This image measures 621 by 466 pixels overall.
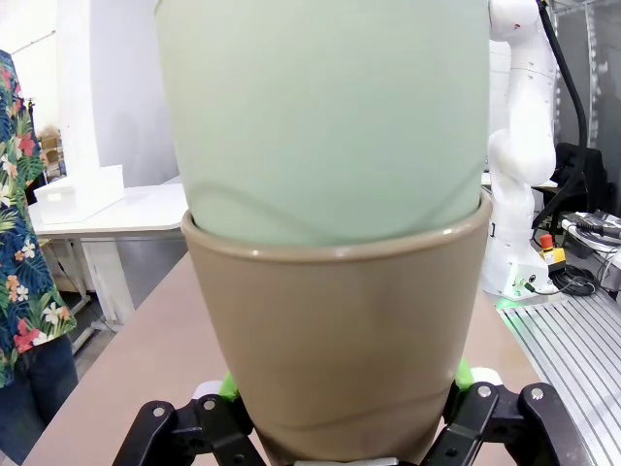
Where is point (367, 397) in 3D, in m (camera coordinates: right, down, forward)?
(0.013, 0.038, 0.078)

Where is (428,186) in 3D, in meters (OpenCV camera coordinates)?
(0.021, -0.010, 0.062)

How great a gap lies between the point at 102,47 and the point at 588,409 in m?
2.410

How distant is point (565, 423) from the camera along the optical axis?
0.214 feet

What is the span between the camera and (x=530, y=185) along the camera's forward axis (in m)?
0.667

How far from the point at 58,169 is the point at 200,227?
9.135 feet

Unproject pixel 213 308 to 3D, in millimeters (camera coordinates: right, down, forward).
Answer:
(-23, 16, 78)

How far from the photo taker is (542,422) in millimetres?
67

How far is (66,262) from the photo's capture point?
2.179 meters

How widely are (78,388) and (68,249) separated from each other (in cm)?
229.8

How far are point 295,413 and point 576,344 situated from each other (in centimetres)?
79.0

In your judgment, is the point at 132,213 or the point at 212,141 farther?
the point at 132,213

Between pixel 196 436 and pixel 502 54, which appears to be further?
pixel 502 54

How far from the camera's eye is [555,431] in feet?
0.207

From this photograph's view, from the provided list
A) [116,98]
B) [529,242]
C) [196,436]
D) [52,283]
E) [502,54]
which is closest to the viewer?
[196,436]

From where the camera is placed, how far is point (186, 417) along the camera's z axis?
0.299ft

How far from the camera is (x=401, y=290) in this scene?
0.213 feet

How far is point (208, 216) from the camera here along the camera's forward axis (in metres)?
0.069

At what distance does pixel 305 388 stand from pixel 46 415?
0.874 metres

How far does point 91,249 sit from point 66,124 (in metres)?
0.775

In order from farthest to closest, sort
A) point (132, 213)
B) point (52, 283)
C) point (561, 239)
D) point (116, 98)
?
point (116, 98)
point (132, 213)
point (561, 239)
point (52, 283)

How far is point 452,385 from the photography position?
99 mm

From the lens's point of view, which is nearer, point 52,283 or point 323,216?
point 323,216
